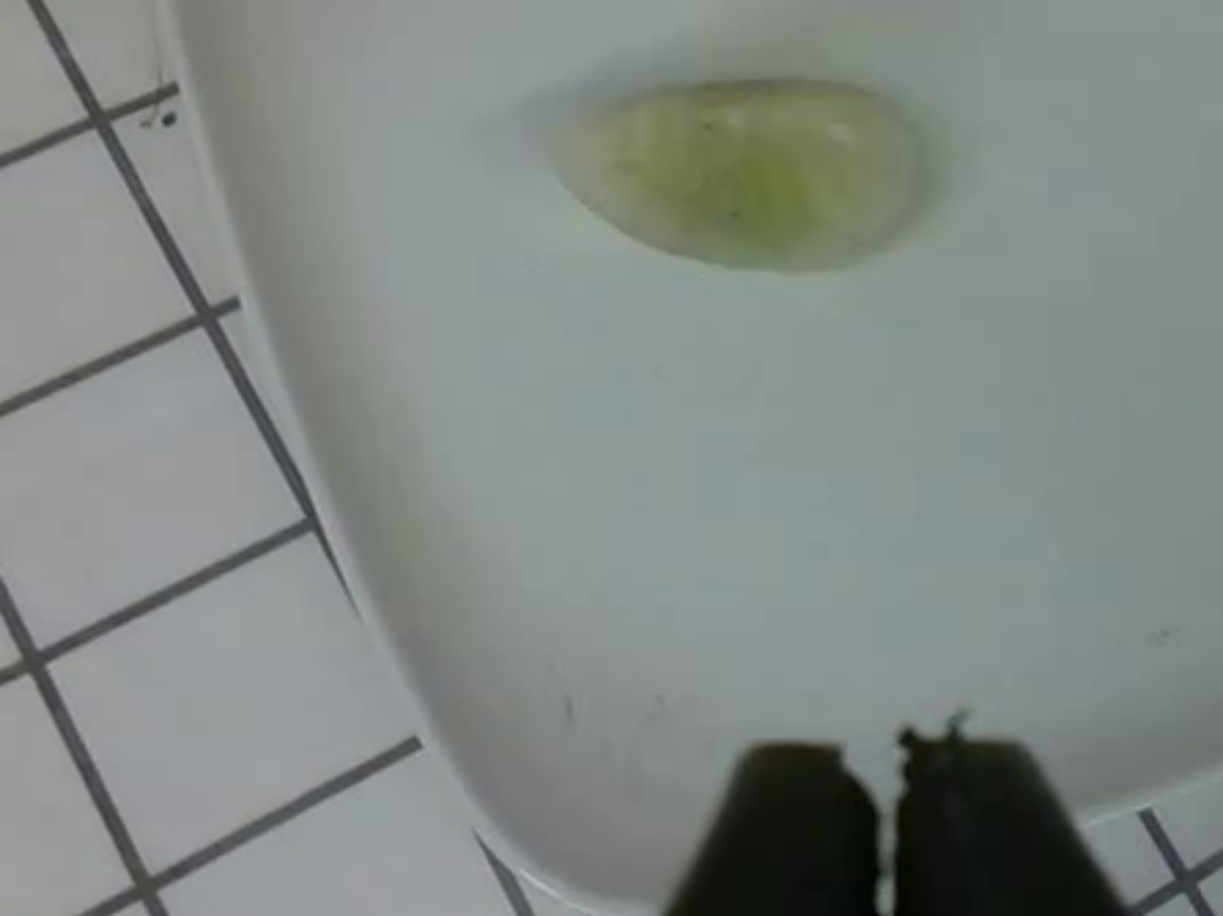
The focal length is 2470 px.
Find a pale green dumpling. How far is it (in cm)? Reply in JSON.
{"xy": [749, 176], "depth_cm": 40.3}
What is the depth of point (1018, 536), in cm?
40.5
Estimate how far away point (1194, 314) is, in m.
0.424
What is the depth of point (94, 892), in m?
0.372
